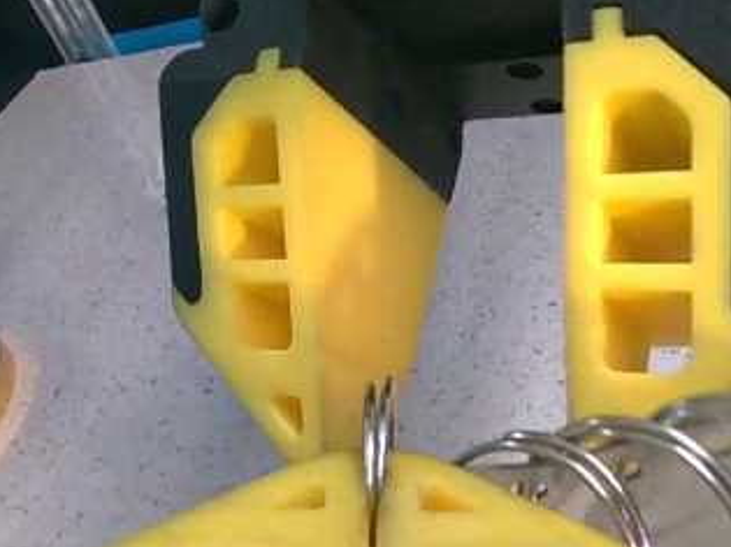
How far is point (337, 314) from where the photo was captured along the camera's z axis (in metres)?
0.13

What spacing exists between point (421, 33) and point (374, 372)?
5.7cm

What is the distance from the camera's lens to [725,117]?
0.329 feet

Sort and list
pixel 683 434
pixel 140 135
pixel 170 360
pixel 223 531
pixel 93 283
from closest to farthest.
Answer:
1. pixel 223 531
2. pixel 683 434
3. pixel 170 360
4. pixel 93 283
5. pixel 140 135

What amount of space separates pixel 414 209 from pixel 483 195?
1.138 feet

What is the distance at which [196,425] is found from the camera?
1.457ft

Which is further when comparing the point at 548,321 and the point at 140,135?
the point at 140,135

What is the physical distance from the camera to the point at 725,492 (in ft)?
0.33

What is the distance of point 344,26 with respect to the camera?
137mm

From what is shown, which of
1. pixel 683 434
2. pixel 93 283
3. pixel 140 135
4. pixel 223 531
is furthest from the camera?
pixel 140 135

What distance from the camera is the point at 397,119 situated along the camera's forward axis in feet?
0.50

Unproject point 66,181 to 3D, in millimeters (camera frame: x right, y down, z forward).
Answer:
(-226, -70, 678)

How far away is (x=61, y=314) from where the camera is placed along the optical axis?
55.0cm

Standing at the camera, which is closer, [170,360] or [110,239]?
[170,360]

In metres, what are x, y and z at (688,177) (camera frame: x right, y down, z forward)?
(0.037, -0.011, 0.103)

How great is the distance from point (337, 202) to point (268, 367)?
26mm

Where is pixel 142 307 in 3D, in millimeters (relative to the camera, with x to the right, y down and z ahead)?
(-129, 18, 528)

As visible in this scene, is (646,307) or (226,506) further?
(646,307)

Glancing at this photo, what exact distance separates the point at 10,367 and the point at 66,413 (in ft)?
0.20

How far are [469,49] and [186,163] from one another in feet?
0.18

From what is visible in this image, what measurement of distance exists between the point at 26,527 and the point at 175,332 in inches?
4.82

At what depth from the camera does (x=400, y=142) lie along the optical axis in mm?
154

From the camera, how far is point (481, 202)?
0.49 metres
